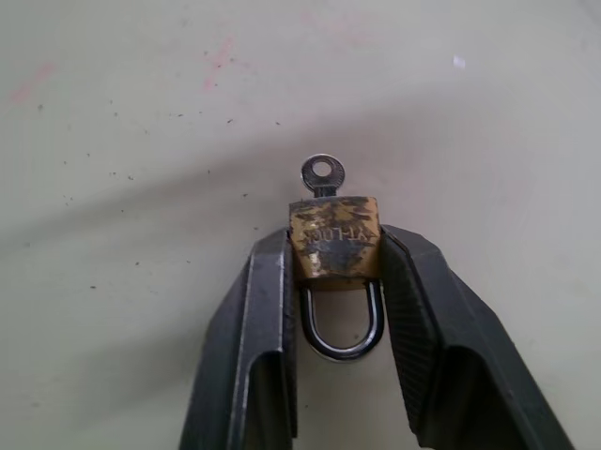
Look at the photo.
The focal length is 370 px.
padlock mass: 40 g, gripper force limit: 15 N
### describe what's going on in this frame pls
Two dark gripper fingers reach in from the bottom edge, on either side of a small worn brass padlock with a key in it. The padlock lies on a pale surface with its shackle pointing toward the bottom of the image. The surface has scattered dark specks and a few faint pink marks.

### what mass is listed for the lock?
40 g

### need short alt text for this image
Worn padlock with key between gripper fingers

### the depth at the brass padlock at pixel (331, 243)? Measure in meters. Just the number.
0.091

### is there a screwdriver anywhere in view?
No, there's no screwdriver in view.

